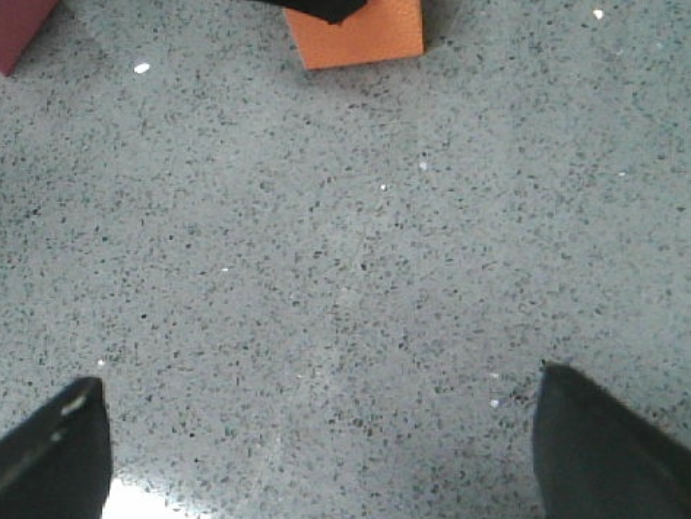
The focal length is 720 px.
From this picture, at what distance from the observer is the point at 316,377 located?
30.1 cm

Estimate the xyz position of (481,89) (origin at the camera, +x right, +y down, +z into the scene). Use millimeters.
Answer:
(64, -80, 339)

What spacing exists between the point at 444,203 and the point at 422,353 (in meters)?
0.07

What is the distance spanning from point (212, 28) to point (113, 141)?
0.08m

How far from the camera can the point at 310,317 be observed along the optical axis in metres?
0.31

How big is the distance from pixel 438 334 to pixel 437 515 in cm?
6.9

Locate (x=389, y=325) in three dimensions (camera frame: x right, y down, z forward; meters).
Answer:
(0.018, 0.028, 0.304)

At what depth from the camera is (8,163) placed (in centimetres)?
37.5

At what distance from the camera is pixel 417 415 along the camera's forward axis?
0.946ft

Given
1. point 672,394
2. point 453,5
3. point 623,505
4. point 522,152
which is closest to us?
point 623,505

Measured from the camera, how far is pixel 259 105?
359 mm

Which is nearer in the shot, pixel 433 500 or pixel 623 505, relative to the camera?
pixel 623 505

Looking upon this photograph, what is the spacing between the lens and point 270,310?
31.6 centimetres

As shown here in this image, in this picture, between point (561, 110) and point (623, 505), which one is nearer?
point (623, 505)

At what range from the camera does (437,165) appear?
1.076ft

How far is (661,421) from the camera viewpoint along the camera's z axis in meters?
0.27

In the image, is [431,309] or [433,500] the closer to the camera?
[433,500]

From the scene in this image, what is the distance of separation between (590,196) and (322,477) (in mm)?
161

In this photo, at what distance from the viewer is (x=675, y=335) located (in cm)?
28.2

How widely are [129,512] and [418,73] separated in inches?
9.24

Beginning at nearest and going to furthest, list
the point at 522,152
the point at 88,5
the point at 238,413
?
the point at 238,413 → the point at 522,152 → the point at 88,5

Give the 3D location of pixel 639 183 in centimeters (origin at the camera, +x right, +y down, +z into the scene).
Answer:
(12.3, -3.2, 30.7)

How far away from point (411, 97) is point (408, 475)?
0.567 feet
